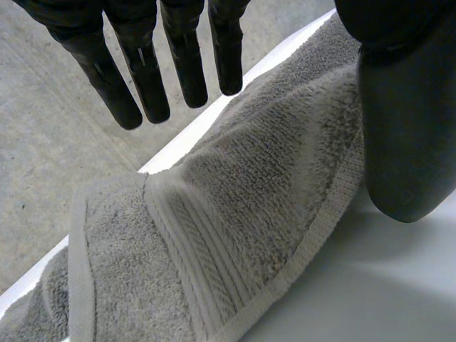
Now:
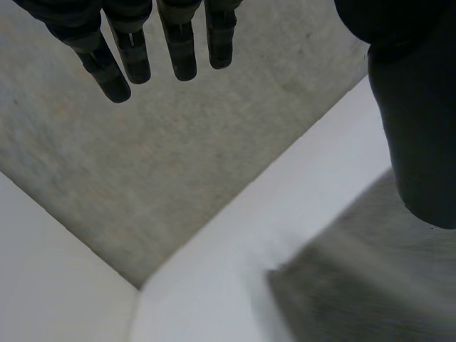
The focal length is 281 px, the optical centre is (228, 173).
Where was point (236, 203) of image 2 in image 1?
[43, 261]
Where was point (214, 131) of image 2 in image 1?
[15, 177]
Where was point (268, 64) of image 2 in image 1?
[86, 106]
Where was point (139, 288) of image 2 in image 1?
out of view
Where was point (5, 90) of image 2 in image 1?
out of view
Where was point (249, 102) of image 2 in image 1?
[63, 145]
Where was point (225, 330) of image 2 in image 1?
out of view
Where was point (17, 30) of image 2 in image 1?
out of view
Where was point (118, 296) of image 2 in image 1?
out of view
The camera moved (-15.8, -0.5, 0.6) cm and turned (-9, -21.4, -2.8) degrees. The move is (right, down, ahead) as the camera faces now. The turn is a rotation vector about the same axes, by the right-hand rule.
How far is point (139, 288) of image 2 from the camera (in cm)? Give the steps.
Match in image 1: out of view, so can't triangulate
Estimated depth ~ 66.5 cm
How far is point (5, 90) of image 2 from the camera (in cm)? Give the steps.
Match in image 1: out of view, so can't triangulate
Estimated depth ~ 56.3 cm
